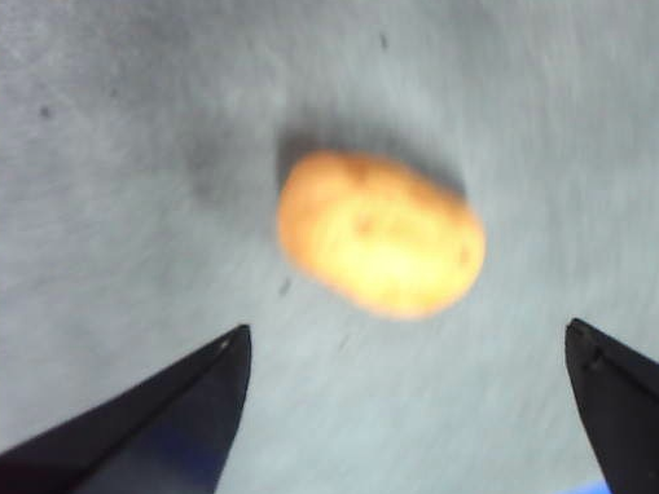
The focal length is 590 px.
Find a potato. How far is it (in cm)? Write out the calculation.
Location: (367, 226)
Endpoints: (286, 182), (470, 285)
Size in the image = sqrt((470 - 286)**2 + (285 - 182)**2) = 211 px
True size ~ 8.9 cm
Depth = focal length * true size / size in the image = 590 * 8.9 / 211 = 24.9 cm
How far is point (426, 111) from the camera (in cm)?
28.4
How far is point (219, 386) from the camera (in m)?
0.111
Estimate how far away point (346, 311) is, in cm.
28.8
